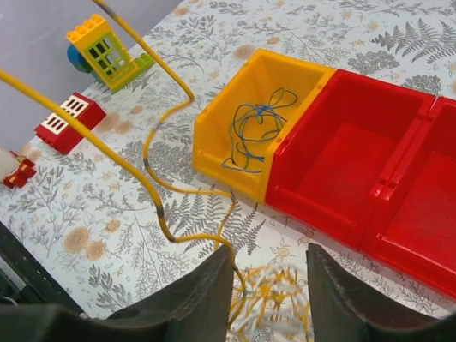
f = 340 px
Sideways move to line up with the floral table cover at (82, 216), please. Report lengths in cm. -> left by 27.6
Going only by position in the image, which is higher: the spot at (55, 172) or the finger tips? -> The spot at (55, 172)
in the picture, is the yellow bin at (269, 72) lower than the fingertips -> No
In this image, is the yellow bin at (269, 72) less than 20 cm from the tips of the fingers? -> No
